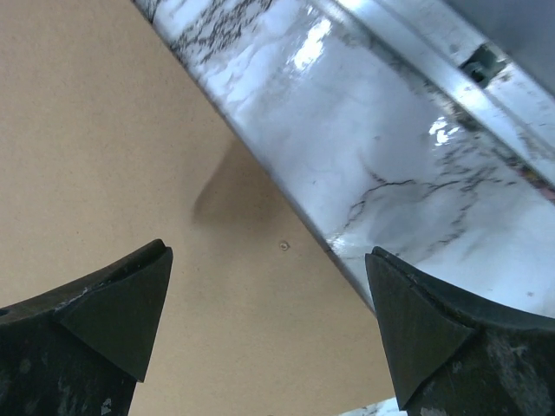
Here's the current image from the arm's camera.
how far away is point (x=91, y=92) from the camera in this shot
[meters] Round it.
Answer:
0.15
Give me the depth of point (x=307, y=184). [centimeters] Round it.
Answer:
15
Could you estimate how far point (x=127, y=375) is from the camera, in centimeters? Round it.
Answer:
11
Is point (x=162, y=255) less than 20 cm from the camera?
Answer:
yes
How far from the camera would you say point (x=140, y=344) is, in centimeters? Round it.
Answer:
13
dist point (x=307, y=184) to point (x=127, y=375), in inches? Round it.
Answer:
4
